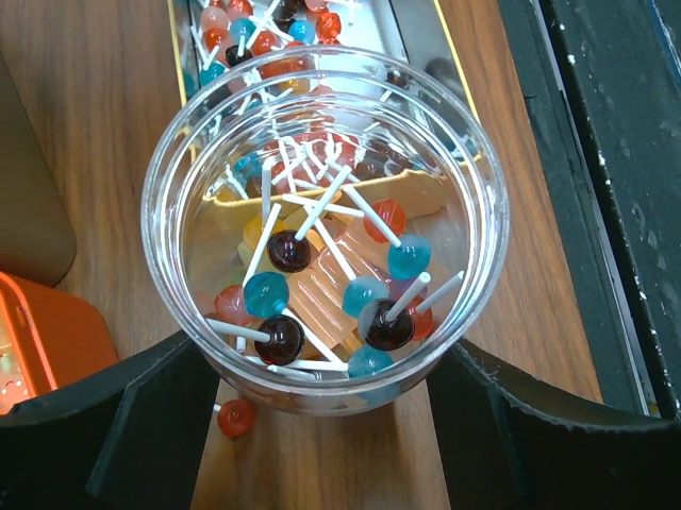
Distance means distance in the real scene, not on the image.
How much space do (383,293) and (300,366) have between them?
0.04 m

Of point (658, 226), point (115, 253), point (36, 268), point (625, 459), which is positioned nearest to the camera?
point (625, 459)

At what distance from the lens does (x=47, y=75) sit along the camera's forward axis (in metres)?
0.22

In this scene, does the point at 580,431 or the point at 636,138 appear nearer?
the point at 580,431

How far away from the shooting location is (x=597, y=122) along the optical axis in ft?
0.76

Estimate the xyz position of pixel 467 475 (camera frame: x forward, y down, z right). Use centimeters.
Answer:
(9.8, 5.2, 2.9)

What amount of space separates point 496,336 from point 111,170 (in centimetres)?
20.3

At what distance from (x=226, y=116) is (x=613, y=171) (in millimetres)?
207

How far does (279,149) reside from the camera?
0.446 ft

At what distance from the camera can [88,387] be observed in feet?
0.27

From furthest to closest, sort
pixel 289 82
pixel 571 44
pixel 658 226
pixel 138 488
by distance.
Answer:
pixel 571 44 > pixel 658 226 > pixel 289 82 > pixel 138 488

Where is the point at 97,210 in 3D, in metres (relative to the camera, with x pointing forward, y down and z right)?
(0.197, -0.023, -0.120)

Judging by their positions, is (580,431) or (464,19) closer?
(580,431)

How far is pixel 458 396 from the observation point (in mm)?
105

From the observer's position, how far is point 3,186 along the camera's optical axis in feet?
0.51

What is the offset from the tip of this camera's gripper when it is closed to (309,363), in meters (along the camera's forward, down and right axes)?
(-0.018, 0.009, -0.004)

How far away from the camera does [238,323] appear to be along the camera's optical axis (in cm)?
13.0

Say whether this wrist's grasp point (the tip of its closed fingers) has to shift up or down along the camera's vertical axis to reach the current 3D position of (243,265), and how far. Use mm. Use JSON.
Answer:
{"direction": "up", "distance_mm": 22}

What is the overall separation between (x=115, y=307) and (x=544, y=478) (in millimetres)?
182

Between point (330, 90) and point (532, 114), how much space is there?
0.589ft

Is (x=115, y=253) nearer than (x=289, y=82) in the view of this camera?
No

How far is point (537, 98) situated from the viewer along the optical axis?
0.26 metres

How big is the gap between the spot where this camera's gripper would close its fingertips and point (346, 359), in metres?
0.02

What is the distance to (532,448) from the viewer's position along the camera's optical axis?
65 mm

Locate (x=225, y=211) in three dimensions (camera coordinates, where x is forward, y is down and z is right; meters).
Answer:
(0.132, -0.015, -0.039)

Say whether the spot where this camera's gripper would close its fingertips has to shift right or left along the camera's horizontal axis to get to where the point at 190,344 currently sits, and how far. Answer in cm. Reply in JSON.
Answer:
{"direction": "left", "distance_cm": 3.4}

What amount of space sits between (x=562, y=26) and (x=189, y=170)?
0.25 metres
